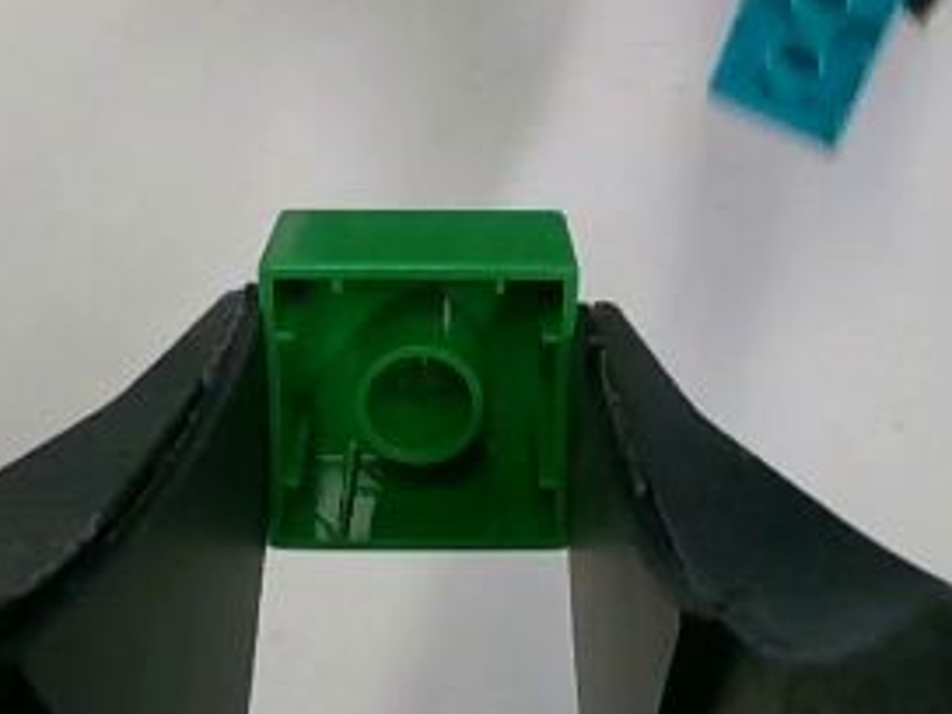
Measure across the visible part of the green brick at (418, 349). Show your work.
Real span ≈ 3.4 cm
Opposite edges: (418, 215), (418, 547)
Span in pixels = 547 − 215 = 332 px
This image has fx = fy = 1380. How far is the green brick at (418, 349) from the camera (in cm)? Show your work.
Distance from the camera = focal length × real span ÷ span in pixels = 1380 × 3.4 ÷ 332 = 14.1 cm
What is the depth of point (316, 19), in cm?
57.1
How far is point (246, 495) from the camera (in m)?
0.121
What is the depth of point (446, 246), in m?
0.139
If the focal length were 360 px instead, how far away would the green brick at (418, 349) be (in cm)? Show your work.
Distance from the camera = focal length × real span ÷ span in pixels = 360 × 3.4 ÷ 332 = 3.7 cm
